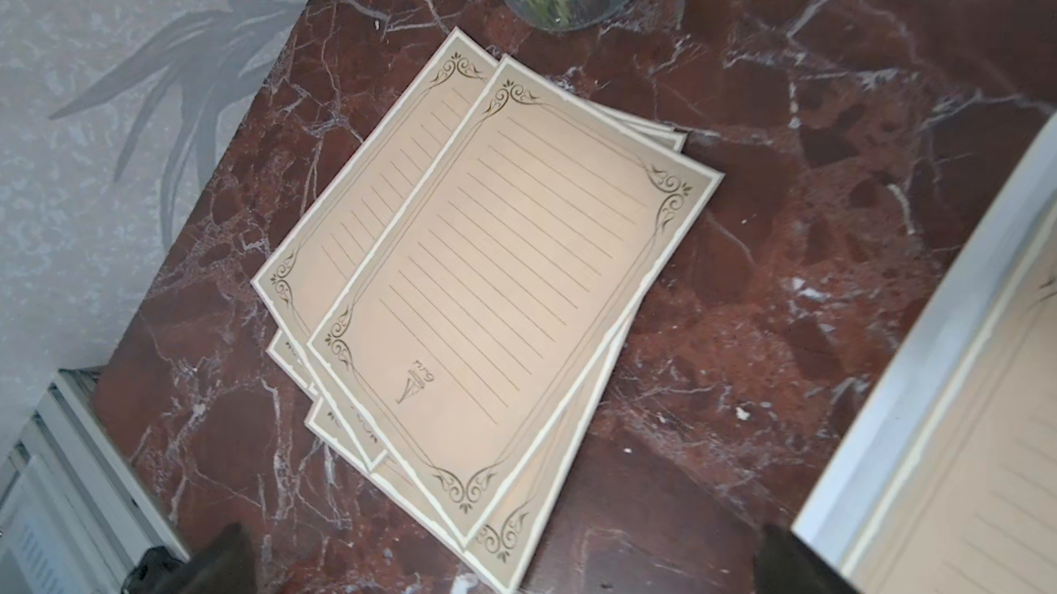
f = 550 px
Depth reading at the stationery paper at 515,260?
Around 36.5 cm
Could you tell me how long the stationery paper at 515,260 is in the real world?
Around 25.4 cm
